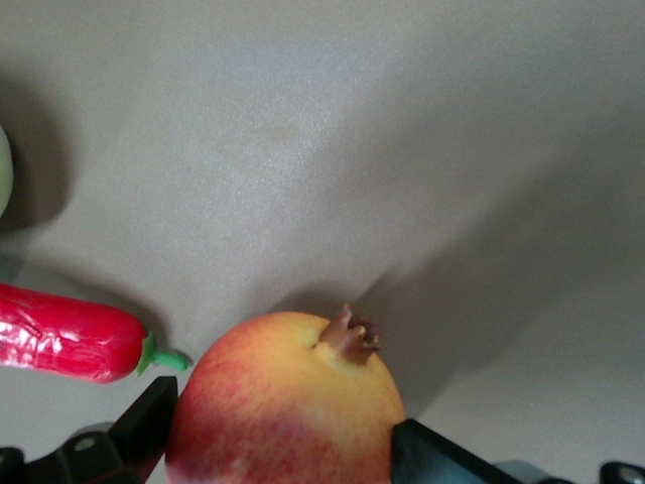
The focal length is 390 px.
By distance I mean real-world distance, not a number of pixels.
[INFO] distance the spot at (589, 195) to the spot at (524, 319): 5.3 centimetres
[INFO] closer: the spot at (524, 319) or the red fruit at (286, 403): the red fruit at (286, 403)
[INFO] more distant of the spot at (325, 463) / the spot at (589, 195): the spot at (589, 195)
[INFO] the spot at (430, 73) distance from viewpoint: 14.3 centimetres
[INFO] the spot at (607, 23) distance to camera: 13.0 centimetres
